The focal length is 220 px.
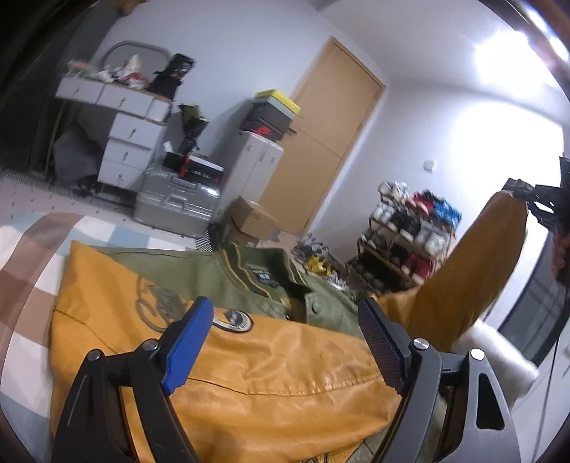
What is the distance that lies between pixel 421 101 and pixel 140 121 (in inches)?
93.19

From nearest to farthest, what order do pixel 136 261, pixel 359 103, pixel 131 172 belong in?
pixel 136 261
pixel 131 172
pixel 359 103

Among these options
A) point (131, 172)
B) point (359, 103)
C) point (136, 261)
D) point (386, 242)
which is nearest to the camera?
point (136, 261)

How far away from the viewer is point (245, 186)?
138.5 centimetres

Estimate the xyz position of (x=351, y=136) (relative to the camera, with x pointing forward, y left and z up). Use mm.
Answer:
(2040, -684, 1107)

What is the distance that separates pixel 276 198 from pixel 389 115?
148.1 centimetres

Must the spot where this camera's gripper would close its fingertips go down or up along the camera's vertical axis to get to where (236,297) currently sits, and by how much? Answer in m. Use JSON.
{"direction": "down", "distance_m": 0.048}

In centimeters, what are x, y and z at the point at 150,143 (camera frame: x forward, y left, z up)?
(104.0, 81.6, 59.4)

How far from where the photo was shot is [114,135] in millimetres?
888

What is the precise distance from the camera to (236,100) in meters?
1.455

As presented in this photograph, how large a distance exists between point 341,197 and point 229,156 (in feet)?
3.854

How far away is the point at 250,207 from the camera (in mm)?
1203

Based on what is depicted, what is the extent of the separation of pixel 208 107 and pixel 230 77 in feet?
1.004

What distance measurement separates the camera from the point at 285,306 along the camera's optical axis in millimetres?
346

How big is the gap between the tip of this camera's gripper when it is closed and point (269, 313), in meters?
0.207

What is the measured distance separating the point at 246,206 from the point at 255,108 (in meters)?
0.778

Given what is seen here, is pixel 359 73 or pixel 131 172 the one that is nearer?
pixel 131 172

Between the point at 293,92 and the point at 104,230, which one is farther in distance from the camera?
the point at 293,92

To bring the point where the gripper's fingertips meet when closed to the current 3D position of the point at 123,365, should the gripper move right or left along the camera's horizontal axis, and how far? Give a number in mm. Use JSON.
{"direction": "left", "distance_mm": 63}

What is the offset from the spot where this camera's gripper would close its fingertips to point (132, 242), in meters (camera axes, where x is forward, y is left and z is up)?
(0.164, 0.251, 0.034)

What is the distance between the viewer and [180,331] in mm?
80

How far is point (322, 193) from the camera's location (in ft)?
7.415

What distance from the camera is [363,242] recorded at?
1.487 m

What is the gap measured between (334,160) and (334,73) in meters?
0.926

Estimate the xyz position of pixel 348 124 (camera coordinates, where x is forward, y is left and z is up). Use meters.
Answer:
(1.954, -0.635, 1.206)

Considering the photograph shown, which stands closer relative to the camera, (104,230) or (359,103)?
(104,230)

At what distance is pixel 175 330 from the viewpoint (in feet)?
0.265
